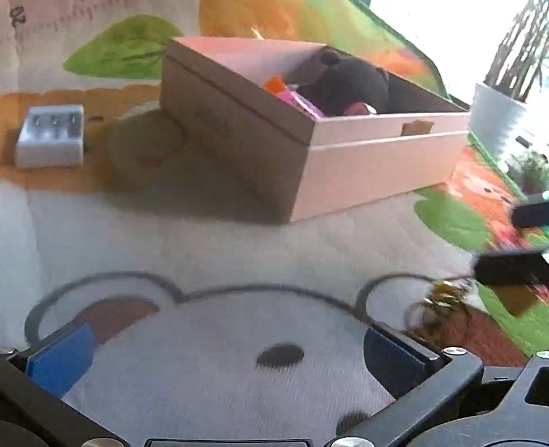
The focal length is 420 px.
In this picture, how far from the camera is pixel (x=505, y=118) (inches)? 64.2 inches
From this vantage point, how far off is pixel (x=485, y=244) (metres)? 0.293 metres
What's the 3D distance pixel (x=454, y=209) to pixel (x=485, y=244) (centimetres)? 4.6 centimetres
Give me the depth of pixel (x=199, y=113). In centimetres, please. 31.2 centimetres
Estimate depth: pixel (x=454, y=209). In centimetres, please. 32.8 centimetres
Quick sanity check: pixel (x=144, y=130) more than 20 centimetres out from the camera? yes
